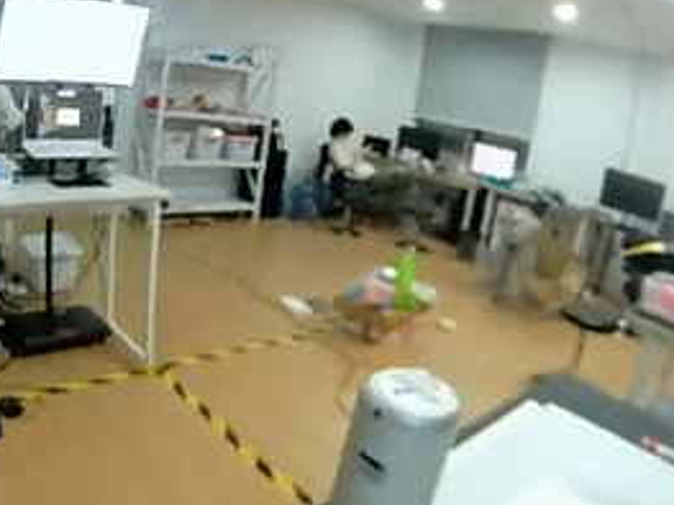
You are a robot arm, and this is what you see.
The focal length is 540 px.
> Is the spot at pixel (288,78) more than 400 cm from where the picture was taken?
yep
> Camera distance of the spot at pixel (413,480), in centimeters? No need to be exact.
23 cm
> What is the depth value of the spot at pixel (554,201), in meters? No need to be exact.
4.67 m
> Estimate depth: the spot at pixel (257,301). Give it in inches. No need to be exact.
123 in
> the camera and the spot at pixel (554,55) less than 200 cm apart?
nope
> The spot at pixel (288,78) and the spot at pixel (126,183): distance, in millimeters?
3571 mm
